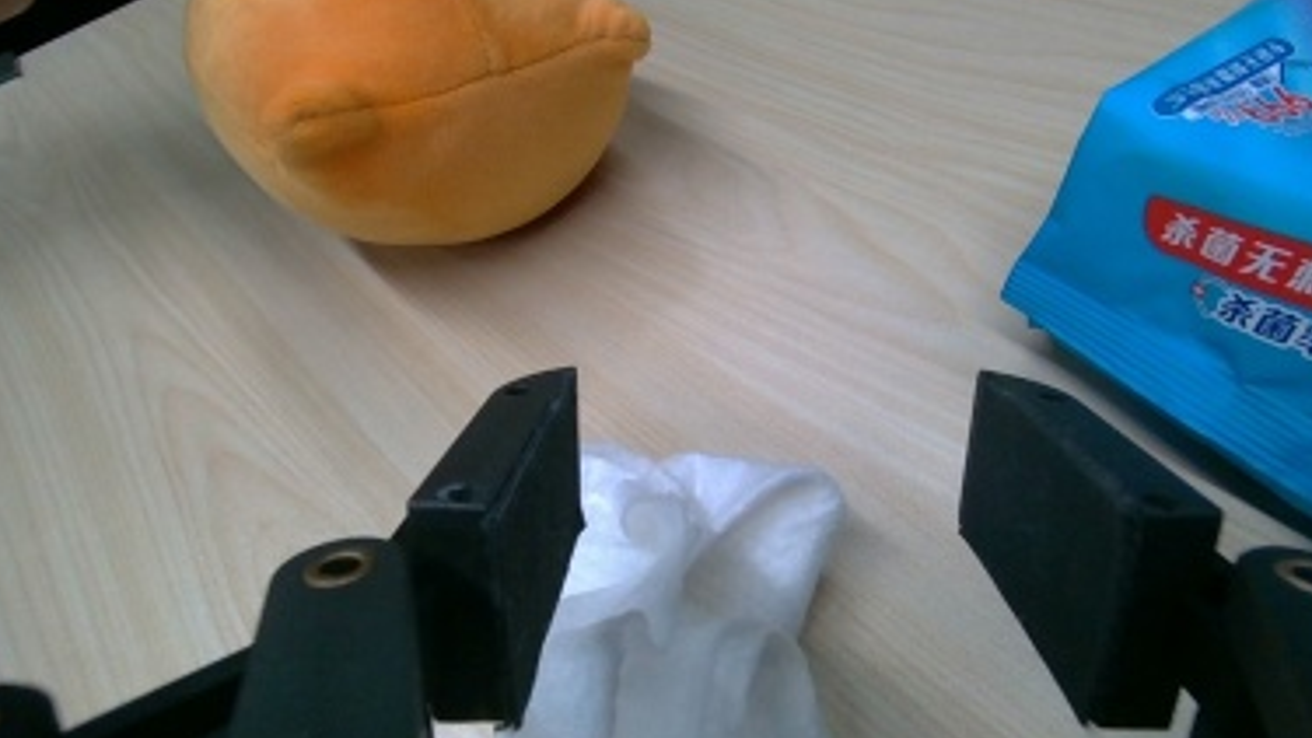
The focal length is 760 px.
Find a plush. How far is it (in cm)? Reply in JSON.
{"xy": [414, 71], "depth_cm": 19.7}
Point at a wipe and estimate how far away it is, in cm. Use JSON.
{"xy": [1226, 267], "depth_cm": 14.1}
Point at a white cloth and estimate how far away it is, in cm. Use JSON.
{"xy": [666, 666], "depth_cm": 11.7}
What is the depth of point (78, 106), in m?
0.416
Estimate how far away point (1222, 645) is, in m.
0.063
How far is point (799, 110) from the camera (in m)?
0.281
